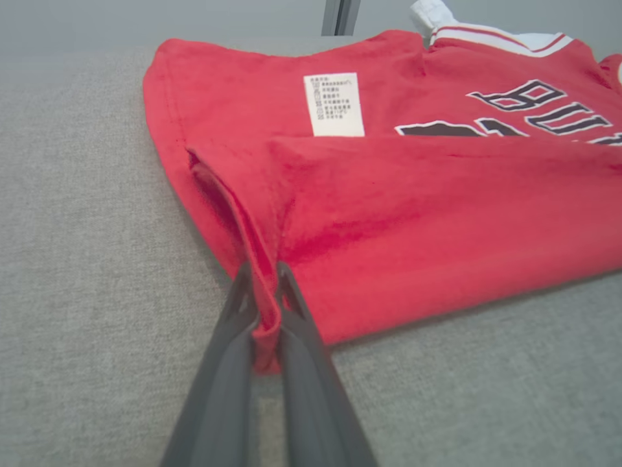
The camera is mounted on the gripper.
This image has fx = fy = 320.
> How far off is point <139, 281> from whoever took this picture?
0.113 m
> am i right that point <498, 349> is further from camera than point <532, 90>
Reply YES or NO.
NO
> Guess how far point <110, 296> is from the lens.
0.108 m
